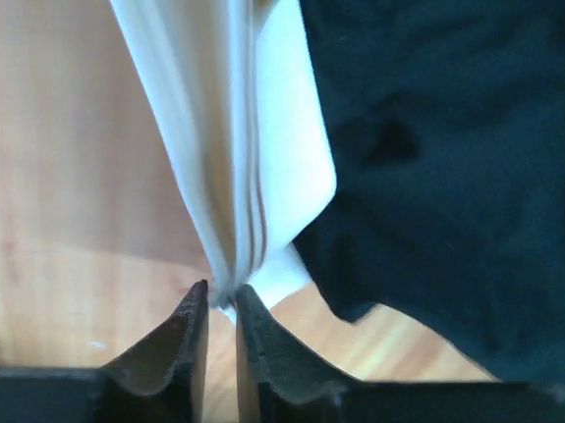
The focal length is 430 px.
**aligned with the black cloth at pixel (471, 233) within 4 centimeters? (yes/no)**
No.

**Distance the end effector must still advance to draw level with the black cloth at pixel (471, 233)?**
0.7 centimeters.

